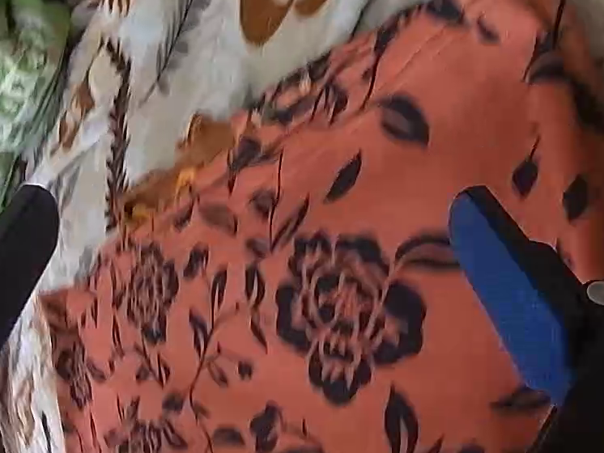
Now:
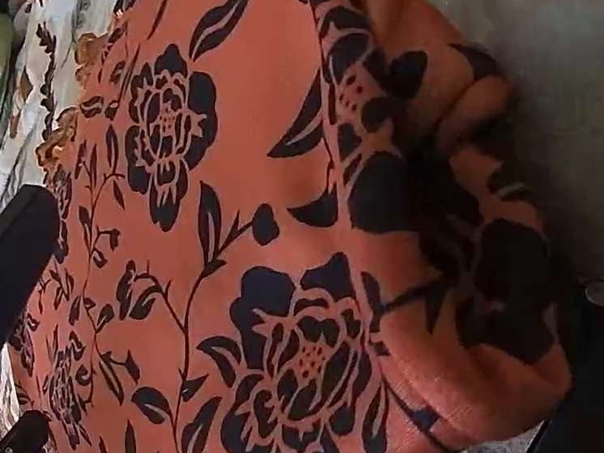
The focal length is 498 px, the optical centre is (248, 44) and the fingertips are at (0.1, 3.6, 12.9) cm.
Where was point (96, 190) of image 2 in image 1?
[222, 310]
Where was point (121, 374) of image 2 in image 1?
out of view
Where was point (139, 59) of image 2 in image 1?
[310, 217]
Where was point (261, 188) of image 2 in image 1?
[474, 426]
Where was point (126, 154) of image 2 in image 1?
[277, 303]
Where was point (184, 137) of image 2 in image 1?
[371, 332]
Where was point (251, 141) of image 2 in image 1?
[468, 381]
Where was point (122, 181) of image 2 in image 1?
[267, 325]
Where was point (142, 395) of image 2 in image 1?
out of view
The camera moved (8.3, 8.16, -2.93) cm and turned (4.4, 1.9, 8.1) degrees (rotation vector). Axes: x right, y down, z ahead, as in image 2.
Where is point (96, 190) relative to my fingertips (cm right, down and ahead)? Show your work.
Same point in image 1: (222, 310)
Lens distortion: too large to triangulate
Estimated depth ≈ 25.7 cm
Right of the camera ≈ -8.4 cm
Down from the camera ≈ 8.0 cm
From the fingertips = (right, down, depth) - fingertips = (-8.4, 8.0, 25.7) - (0.1, 3.6, 12.9) = (-8.5, 4.4, 12.8) cm
Would the fingertips close on that exact spot? no
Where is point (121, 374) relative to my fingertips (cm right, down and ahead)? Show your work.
Same point in image 1: out of view, so can't triangulate
Estimated depth ≈ 17.9 cm
Right of the camera ≈ -5.6 cm
Down from the camera ≈ 14.6 cm
From the fingertips = (right, down, depth) - fingertips = (-5.6, 14.6, 17.9) - (0.1, 3.6, 12.9) = (-5.7, 11.0, 5.0) cm
Would the fingertips close on that exact spot? no
